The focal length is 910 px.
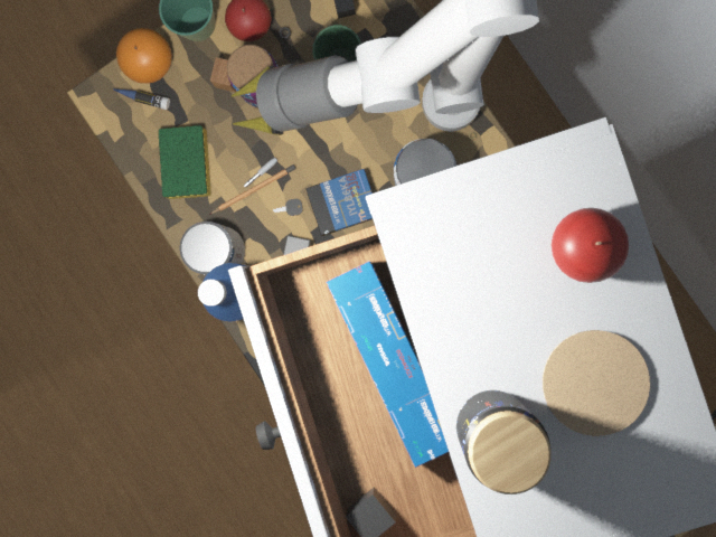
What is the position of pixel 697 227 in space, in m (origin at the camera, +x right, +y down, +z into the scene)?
(0.641, -0.077, 1.718)

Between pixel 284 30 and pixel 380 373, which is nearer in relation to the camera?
pixel 380 373

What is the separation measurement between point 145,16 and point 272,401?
1541 mm

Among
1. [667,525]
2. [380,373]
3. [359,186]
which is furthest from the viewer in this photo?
[359,186]

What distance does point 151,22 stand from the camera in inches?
83.74

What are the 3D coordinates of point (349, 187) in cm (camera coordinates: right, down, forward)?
(-1.2, -11.9, 133.5)

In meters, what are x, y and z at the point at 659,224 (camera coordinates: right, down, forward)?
(0.637, -0.093, 1.924)

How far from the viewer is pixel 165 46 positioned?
1.329m

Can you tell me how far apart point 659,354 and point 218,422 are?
145.8 centimetres

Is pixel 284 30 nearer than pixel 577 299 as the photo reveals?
No

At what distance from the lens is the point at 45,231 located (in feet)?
6.986

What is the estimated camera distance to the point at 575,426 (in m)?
0.791

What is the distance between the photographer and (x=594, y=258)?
0.741 metres

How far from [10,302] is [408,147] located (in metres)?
1.262

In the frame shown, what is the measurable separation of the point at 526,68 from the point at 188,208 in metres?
1.020

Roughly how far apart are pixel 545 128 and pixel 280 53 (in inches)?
34.94

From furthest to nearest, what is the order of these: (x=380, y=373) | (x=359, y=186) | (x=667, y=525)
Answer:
(x=359, y=186) > (x=380, y=373) > (x=667, y=525)

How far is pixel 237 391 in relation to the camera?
209.8 centimetres

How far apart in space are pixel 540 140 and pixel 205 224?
595 mm

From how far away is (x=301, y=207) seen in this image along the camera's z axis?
1.363 meters

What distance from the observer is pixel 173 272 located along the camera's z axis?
211.2cm

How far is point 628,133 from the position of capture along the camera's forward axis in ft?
5.722
